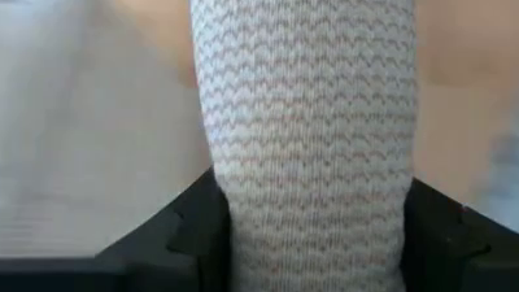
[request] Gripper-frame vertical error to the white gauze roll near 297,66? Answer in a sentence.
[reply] The white gauze roll near 297,66 is 4cm up.
